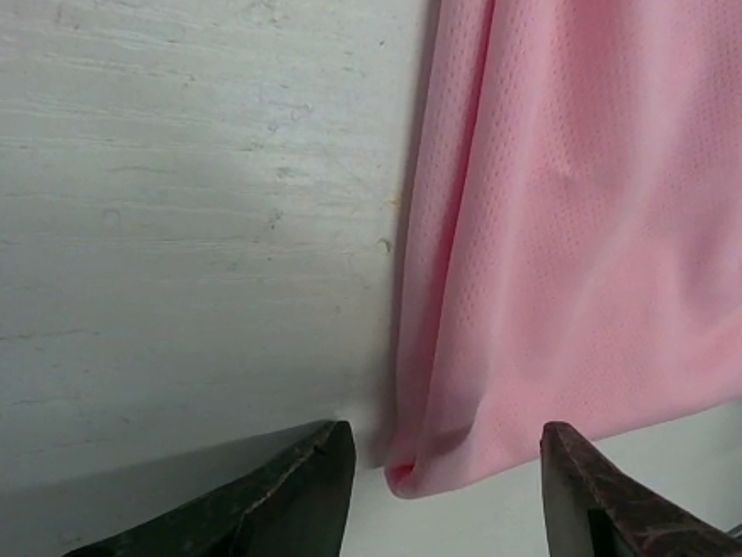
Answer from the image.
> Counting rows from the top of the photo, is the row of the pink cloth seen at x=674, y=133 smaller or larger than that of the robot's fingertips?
The row number is smaller for the pink cloth seen at x=674, y=133.
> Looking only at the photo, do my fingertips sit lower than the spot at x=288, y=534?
No.
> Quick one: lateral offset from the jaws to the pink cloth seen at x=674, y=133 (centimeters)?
5.5 centimeters right, roughly.
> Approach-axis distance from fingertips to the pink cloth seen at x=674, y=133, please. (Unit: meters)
0.060 meters along the approach axis.
